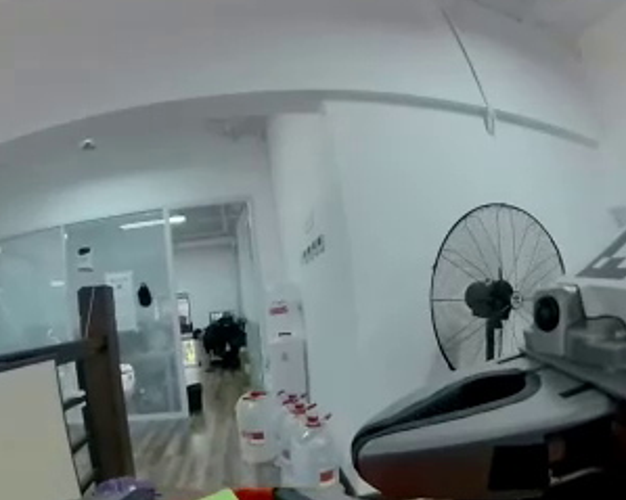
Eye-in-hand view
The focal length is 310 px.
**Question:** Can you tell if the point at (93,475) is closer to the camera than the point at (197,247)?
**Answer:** yes

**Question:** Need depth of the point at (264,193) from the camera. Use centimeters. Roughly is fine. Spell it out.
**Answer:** three hundred forty-seven centimetres

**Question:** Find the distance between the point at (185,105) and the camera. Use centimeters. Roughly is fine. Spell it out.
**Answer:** one hundred fifty-three centimetres

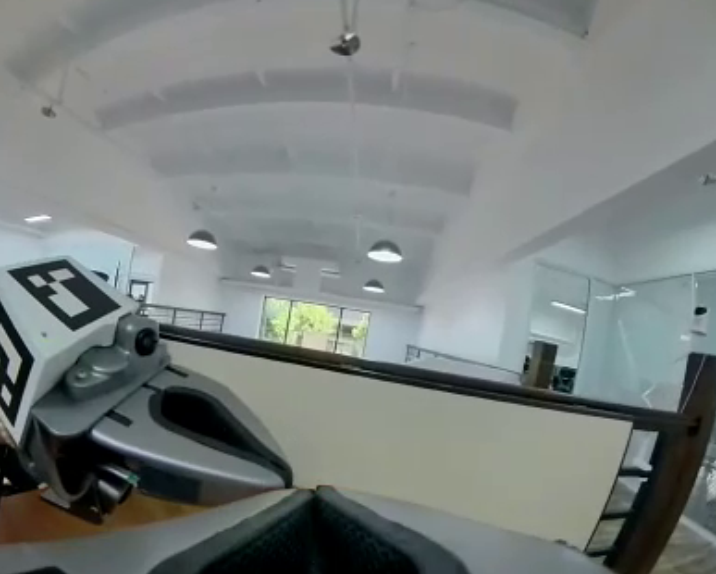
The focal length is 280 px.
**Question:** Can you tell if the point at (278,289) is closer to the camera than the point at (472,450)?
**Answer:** no

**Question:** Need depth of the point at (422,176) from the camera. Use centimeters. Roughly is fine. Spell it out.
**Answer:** four hundred seventeen centimetres

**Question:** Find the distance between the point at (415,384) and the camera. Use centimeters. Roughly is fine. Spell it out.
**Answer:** sixty-four centimetres

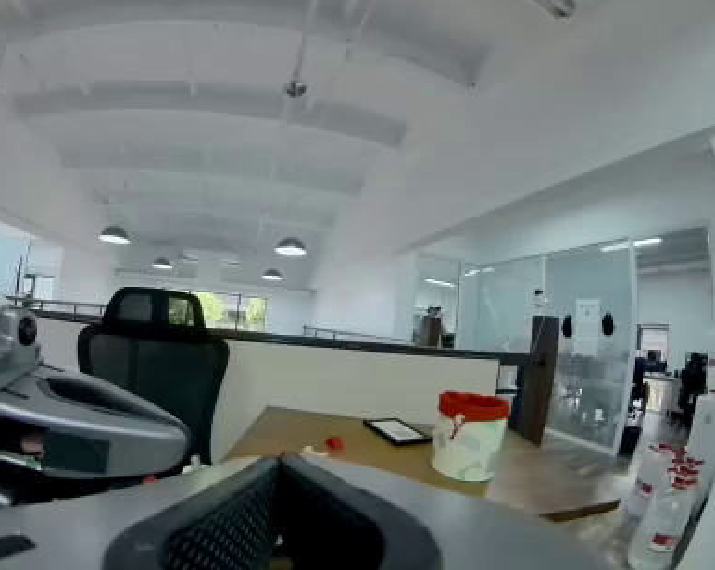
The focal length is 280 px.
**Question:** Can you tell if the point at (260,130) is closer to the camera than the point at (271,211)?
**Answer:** yes

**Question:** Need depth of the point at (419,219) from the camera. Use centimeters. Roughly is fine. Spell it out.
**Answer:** three hundred forty-five centimetres

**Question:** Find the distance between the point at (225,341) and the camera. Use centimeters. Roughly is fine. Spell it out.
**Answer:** ninety-one centimetres

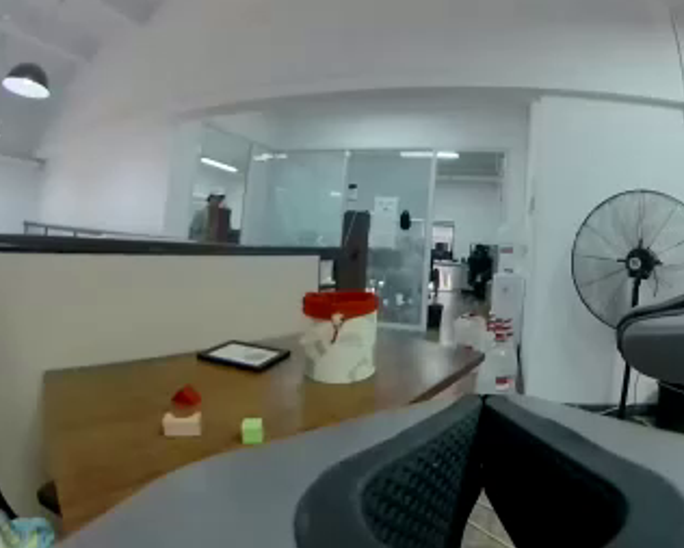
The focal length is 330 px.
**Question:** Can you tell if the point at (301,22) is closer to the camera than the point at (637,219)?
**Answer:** no

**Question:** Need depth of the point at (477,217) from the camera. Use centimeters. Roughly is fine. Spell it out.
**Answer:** four hundred thirty-three centimetres

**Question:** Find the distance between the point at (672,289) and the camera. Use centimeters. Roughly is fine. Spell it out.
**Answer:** one hundred nine centimetres

